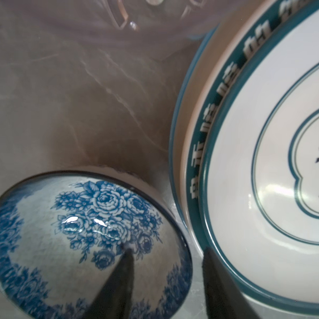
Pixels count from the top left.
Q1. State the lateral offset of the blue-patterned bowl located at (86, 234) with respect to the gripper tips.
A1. left 67 mm

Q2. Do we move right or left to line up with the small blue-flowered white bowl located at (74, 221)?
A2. left

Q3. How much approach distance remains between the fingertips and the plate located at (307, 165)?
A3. about 29 mm

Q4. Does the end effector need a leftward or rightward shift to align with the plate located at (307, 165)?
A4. right

